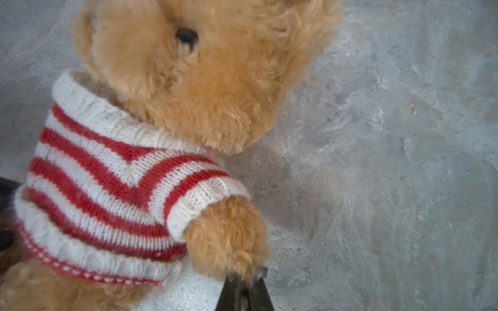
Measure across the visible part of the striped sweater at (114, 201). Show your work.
Physical size ≈ 8.5 cm
Edge pixels: (70, 274), (159, 128)
Apparent size = √((159 - 70)² + (274 - 128)²) = 171 px
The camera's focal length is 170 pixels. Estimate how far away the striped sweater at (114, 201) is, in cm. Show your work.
Distance = focal length × physical size / apparent size = 170 × 8.5 / 171 = 8.5 cm
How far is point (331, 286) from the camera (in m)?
0.15
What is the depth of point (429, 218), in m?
0.16
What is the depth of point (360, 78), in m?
0.20
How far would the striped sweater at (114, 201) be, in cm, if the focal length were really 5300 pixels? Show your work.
Distance = focal length × physical size / apparent size = 5300 × 8.5 / 171 = 263.5 cm
